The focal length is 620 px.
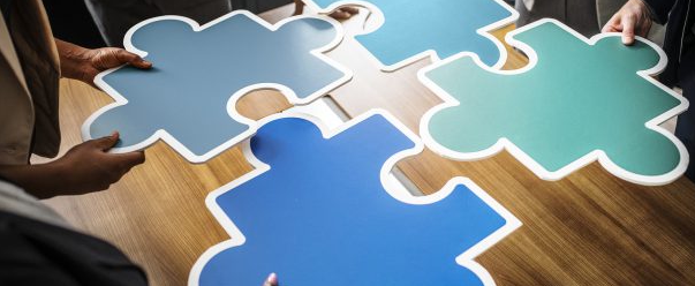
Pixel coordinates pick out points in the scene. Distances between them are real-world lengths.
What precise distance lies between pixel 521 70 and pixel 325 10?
49 cm

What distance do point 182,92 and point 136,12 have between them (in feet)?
2.59

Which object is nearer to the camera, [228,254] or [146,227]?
[228,254]

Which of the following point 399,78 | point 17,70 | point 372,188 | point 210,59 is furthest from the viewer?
point 399,78

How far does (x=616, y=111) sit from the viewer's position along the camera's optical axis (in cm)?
126

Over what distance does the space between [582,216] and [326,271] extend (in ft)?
1.99

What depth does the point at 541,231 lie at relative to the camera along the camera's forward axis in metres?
1.28

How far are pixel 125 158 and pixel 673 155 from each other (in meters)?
1.03

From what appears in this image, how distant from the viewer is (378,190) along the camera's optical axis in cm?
115

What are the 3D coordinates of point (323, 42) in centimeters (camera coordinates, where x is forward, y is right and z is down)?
(144, -6, -24)

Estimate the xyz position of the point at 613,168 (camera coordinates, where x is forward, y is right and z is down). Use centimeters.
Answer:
(114, 50, 5)

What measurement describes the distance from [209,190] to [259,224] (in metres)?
0.33

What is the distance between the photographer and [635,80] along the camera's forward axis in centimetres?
133

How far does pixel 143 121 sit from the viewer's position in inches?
48.9

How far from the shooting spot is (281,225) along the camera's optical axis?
110 cm

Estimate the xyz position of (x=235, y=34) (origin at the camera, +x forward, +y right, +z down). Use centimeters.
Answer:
(147, -26, -26)

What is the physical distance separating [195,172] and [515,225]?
29.1 inches

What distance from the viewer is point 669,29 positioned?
1500mm

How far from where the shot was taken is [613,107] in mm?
1264

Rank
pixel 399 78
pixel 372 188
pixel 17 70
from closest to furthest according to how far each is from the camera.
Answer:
pixel 17 70 → pixel 372 188 → pixel 399 78

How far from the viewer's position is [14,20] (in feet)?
3.92

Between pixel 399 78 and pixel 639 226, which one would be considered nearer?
pixel 639 226
